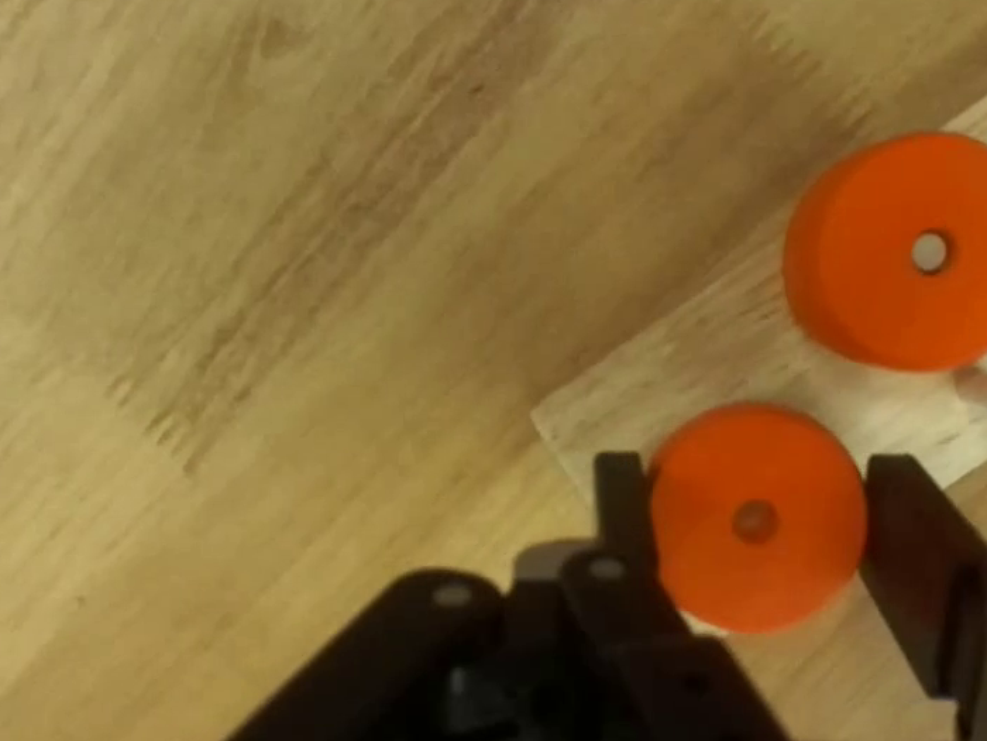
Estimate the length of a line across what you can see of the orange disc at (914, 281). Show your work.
Physical span ≈ 3.6 cm
Edge pixels: (914, 136), (914, 370)
Span in the image = 370 − 136 = 234 px
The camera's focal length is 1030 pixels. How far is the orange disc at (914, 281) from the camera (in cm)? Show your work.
Depth = focal length × physical span ÷ span in the image = 1030 × 3.6 ÷ 234 = 15.8 cm
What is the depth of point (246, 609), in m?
0.196
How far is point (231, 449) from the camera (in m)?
0.193
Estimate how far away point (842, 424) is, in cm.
19.3
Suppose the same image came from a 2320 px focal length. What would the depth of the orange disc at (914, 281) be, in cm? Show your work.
Depth = focal length × physical span ÷ span in the image = 2320 × 3.6 ÷ 234 = 35.7 cm
